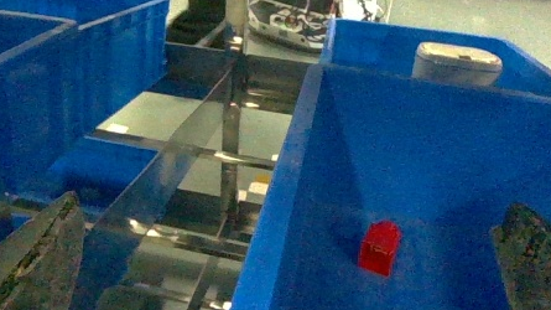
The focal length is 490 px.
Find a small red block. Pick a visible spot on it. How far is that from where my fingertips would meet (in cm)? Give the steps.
Where the fingertips would meet: at (288, 211), depth ≈ 10.1 cm
Small red block: at (380, 247), depth ≈ 48.2 cm
Ahead = object depth - fingertip depth = 48.2 - 10.1 = 38.1 cm
Right of the fingertips ≈ 12.4 cm
Down from the fingertips ≈ 12.2 cm
Total distance = √(ahead² + right² + down²) = √(38.1² + 12.4² + 12.2²) = 41.9 cm
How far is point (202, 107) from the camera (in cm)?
78.8
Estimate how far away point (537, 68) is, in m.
0.738
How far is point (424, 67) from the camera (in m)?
0.820
